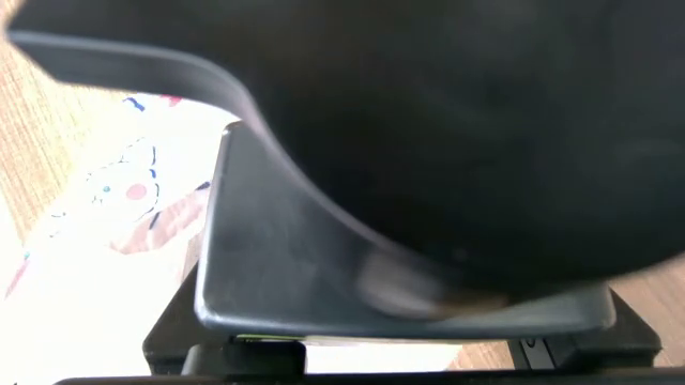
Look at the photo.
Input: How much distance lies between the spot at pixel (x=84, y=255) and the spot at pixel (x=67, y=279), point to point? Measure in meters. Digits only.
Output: 0.019
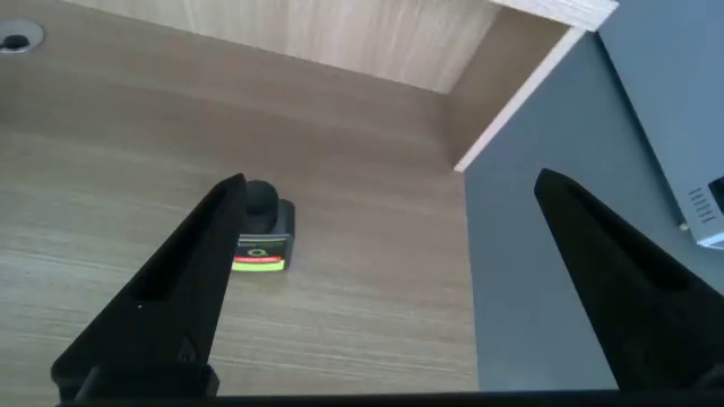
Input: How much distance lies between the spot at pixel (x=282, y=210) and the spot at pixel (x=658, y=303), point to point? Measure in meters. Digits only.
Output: 0.281
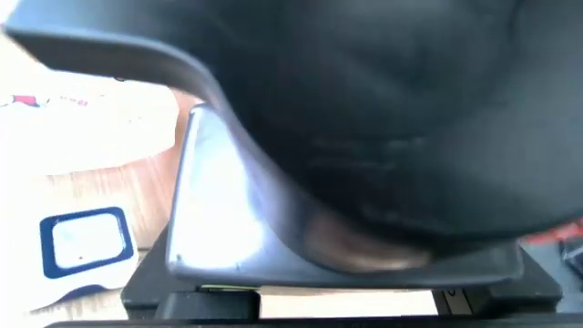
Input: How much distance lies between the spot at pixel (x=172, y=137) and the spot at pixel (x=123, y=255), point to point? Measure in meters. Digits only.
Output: 0.298
